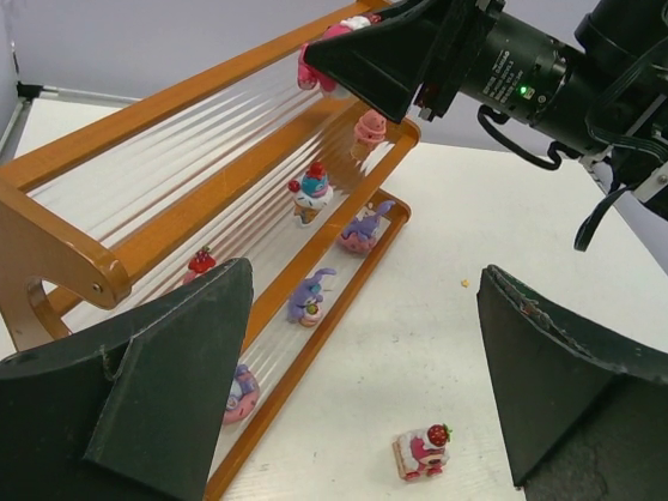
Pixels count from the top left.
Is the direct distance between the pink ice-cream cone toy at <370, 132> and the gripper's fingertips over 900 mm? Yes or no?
no
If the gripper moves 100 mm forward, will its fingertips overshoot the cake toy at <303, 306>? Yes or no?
no
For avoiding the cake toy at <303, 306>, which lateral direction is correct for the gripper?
right
